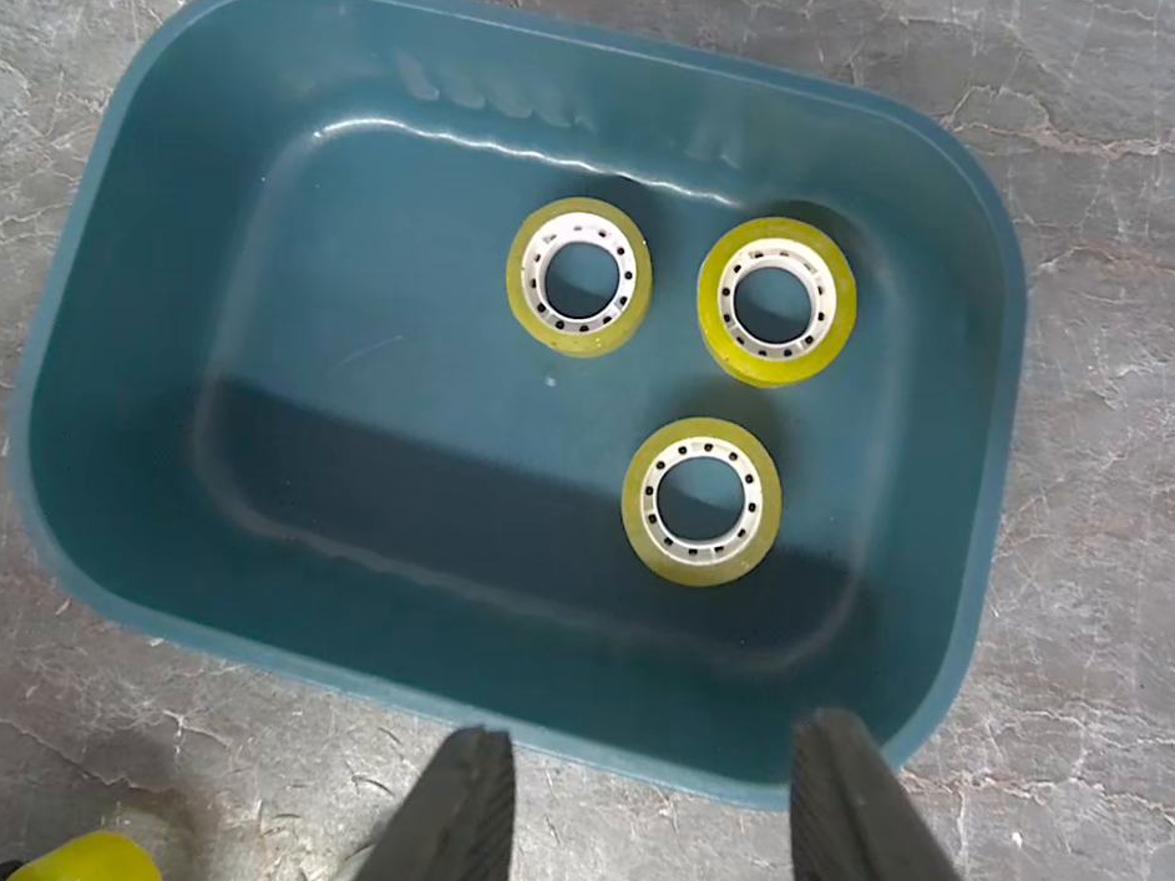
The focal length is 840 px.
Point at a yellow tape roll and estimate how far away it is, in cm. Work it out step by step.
Location: (699, 563)
Edges: (622, 502), (781, 502)
Span in pixels = 781 - 622 = 159 px
Actual span ≈ 4.8 cm
Distance from the camera = focal length × actual span / span in pixels = 840 × 4.8 / 159 = 25.4 cm
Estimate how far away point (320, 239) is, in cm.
28.4
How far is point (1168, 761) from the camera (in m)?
0.251
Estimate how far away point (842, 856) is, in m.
0.076
